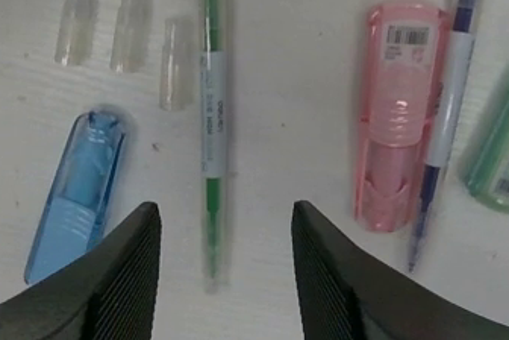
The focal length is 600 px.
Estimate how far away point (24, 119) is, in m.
0.240
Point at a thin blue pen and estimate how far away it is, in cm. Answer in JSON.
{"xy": [464, 38], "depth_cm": 20.0}
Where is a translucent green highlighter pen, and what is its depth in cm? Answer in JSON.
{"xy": [214, 56], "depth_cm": 22.0}
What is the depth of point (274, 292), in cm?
24.8
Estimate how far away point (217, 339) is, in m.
0.259
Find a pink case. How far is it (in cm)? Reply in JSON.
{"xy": [406, 26], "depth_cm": 19.7}
